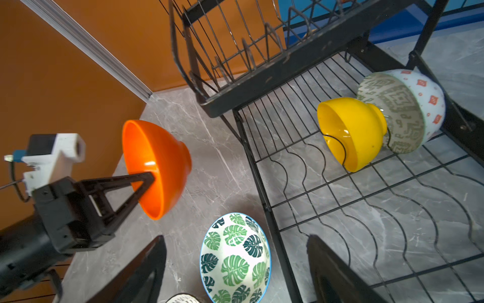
From the gripper's perspective, how far above or below its aim is the grey-green patterned bowl at (403, 109)? (Unit: cm)
-> 1.8 centimetres up.
Robot hand: nearer to the yellow bowl at (350, 131) or to the leaf bowl at (235, 256)?
1: the leaf bowl 2: the yellow bowl
-> 2
Sideways distance, fingertips to the grey-green patterned bowl at (403, 109)?
1: 26.3 centimetres to the left 2: 26.3 centimetres to the right
-> 2
